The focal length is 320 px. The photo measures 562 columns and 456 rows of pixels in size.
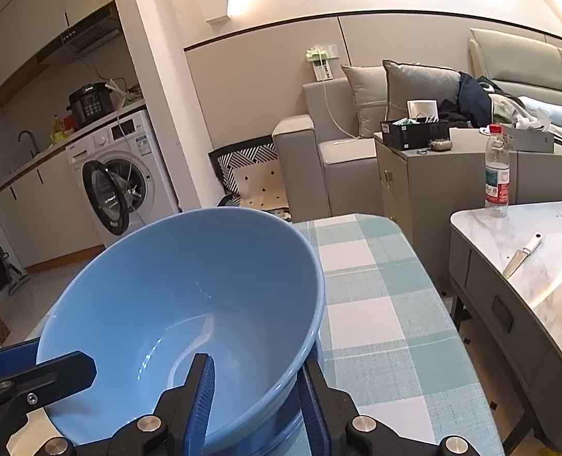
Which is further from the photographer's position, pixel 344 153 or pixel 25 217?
pixel 25 217

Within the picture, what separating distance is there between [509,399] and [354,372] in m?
0.637

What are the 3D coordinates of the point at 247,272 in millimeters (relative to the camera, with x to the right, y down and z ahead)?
(-22, 29, 204)

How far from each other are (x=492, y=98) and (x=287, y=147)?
1.106 metres

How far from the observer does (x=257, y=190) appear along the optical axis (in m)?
2.282

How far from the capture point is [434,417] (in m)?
0.200

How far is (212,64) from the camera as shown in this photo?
1927mm

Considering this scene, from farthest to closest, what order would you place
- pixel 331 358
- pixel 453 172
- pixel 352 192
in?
pixel 352 192 → pixel 453 172 → pixel 331 358

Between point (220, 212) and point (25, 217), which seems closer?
point (220, 212)

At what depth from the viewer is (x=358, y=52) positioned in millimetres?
1817

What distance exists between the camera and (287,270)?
178mm

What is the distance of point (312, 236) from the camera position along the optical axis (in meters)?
0.540

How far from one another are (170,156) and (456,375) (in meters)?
1.726

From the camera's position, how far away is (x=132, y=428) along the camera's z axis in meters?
0.063

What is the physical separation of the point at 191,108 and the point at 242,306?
6.455 ft

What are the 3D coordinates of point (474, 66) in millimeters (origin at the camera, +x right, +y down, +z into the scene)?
(1339, -1188, 1671)

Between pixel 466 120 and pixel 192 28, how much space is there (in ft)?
5.897

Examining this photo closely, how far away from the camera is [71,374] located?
10.8 cm

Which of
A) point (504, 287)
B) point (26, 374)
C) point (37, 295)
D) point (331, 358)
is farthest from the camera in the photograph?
point (37, 295)

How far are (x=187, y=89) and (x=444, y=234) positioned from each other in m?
1.751

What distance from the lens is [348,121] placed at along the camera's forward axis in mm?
1870

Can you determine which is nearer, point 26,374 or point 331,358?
point 26,374

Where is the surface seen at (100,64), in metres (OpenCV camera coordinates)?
(-1.324, -1.353, 1.907)
